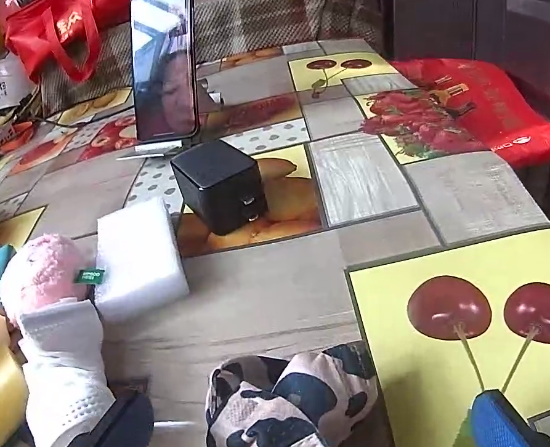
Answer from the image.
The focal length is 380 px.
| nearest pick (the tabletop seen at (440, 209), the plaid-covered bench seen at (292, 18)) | the tabletop |
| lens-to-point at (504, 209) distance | 196mm |
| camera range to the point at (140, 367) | 169mm |
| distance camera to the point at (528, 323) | 138mm |
